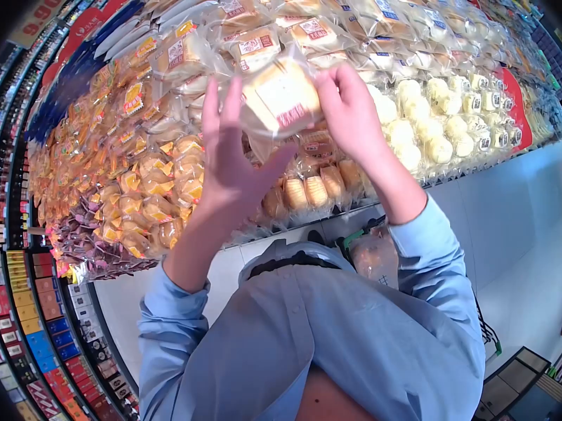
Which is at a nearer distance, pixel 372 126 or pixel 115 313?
pixel 372 126

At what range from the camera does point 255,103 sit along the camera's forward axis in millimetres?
220

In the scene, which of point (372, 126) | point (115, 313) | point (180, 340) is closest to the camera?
point (372, 126)

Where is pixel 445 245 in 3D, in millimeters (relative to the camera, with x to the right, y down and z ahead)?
(254, 52, 260)

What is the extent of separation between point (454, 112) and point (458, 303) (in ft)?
1.45

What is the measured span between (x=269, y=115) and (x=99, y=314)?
11.587 ft

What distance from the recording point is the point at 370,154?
8.77 inches

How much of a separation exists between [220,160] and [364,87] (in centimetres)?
18.3

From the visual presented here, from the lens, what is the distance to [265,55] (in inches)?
11.86

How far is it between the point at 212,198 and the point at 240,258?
4.403 feet

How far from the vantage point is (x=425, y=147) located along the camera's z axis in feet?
1.26

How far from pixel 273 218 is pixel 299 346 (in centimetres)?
27.7

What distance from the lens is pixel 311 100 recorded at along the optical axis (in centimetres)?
22.4

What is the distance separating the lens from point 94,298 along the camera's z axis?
2.02 m

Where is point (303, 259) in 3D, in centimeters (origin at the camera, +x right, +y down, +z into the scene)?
(4.6, 10.1, 43.6)

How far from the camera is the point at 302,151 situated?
16.87 inches

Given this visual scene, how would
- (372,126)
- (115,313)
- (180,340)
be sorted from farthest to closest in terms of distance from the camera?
(115,313), (180,340), (372,126)

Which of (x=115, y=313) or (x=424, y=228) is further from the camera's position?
(x=115, y=313)

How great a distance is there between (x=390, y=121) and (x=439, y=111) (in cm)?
17.4

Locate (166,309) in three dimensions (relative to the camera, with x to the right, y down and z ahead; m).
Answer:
(-0.176, 0.148, 0.271)

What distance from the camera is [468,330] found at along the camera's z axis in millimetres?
166

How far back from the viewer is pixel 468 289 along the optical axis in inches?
8.41
